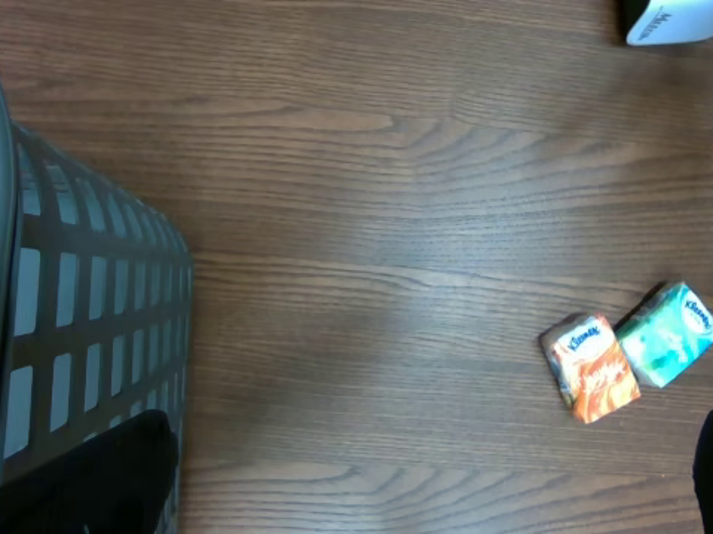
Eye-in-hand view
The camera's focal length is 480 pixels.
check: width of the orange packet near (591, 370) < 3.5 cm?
no

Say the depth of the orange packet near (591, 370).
roughly 37.5 cm

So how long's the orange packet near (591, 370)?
roughly 7.9 cm

